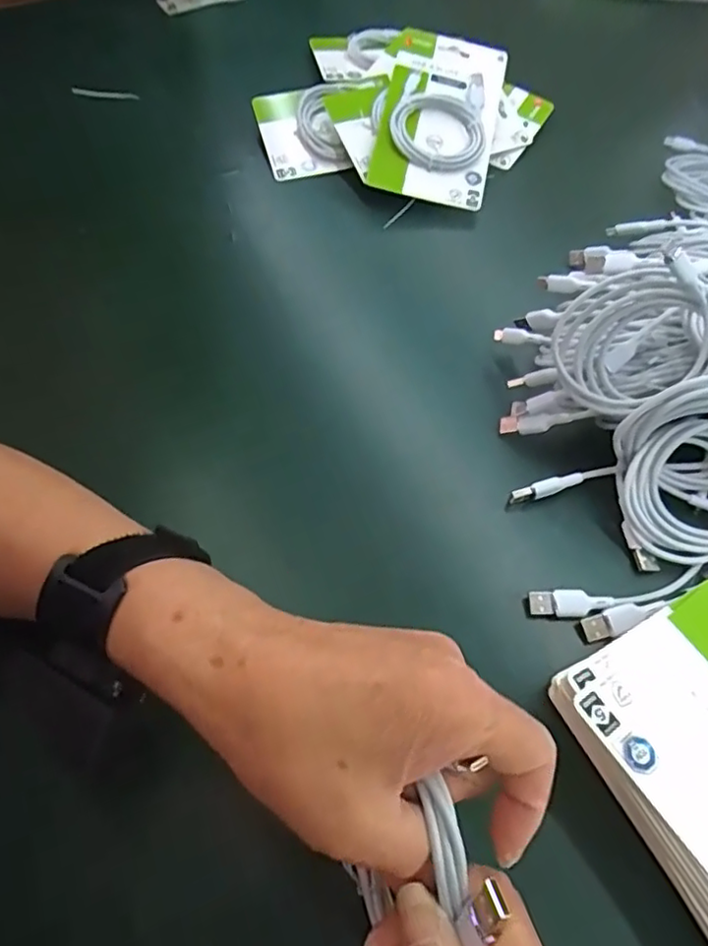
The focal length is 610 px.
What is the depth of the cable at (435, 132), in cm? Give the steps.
Opposite edges: (450, 37), (420, 200)
Real size: about 14.5 cm
Size in the image = sqrt((450 - 420)^2 + (200 - 37)^2) = 166 px
Distance = focal length * real size / size in the image = 610 * 14.5 / 166 = 53.3 cm
